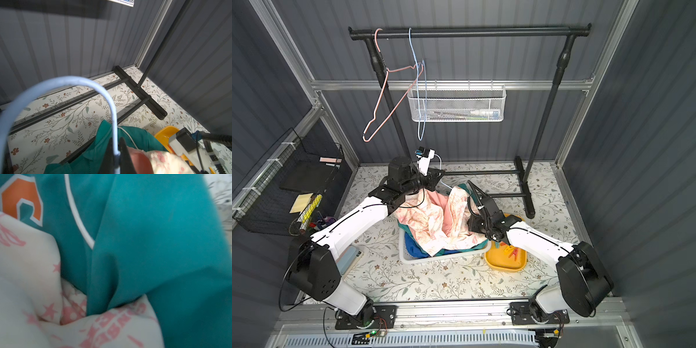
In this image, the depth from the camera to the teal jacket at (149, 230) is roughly 5.6 centimeters.
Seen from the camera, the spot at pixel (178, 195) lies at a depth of 5.2 centimeters.
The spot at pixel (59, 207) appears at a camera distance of 7.8 centimeters.
